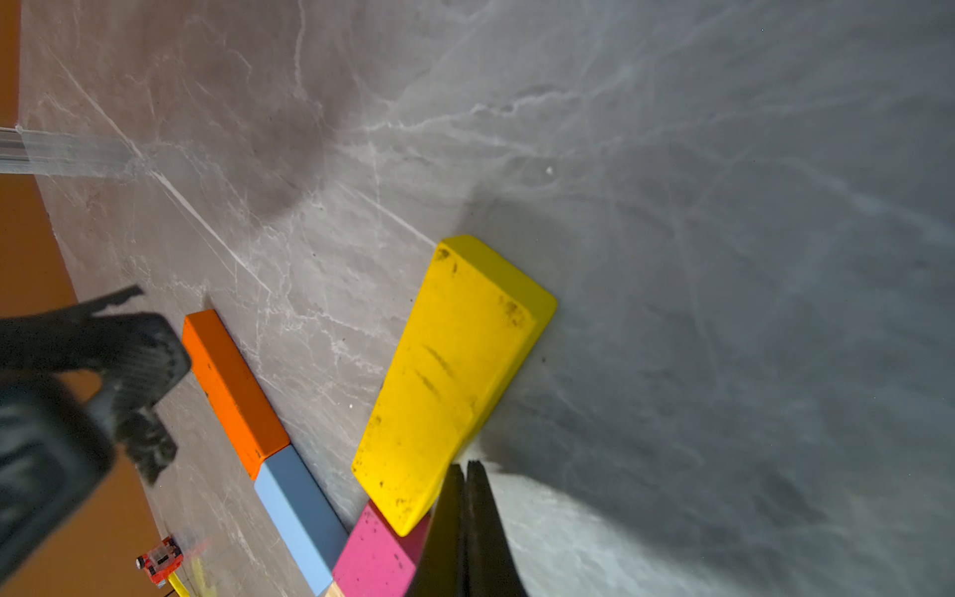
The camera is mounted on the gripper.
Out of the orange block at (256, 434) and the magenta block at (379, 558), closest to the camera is the magenta block.
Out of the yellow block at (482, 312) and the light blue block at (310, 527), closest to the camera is the yellow block.
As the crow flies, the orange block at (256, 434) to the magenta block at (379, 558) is 9 centimeters.
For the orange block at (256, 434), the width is 3 centimeters.
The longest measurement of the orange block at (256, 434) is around 9 centimeters.
